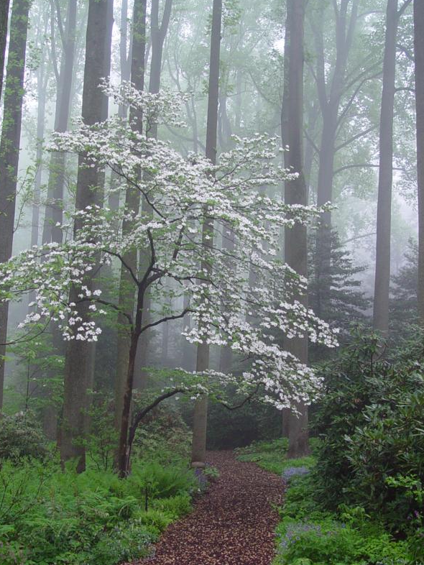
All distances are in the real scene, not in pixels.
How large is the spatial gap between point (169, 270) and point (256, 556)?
156 inches

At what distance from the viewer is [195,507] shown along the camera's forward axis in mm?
8116

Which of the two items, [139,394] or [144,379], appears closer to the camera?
[139,394]

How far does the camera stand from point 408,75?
70.9 feet

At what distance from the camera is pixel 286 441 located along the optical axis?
1415 centimetres

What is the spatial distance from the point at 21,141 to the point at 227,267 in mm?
55171

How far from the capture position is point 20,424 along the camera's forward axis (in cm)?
961

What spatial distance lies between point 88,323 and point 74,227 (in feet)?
7.41

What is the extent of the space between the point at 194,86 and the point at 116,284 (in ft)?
63.8

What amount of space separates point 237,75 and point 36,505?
26997 millimetres

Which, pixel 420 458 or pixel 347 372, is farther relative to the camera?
pixel 347 372

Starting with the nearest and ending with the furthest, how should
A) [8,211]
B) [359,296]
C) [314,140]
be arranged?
1. [8,211]
2. [359,296]
3. [314,140]

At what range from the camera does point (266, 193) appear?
85.7ft

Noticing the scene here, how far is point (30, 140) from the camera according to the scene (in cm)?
3314

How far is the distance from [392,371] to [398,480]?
6.15ft

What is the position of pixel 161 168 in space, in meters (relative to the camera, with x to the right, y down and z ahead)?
(-0.71, -1.60, 7.73)

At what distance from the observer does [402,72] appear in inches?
920

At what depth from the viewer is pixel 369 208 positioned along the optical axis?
5604 cm

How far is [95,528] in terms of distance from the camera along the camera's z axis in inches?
220

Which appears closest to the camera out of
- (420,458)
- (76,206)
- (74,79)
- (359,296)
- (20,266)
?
(420,458)

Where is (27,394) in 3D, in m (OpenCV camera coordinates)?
(-4.12, 2.50, 12.23)

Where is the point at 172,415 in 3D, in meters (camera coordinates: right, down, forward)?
(-1.00, 3.39, 13.89)
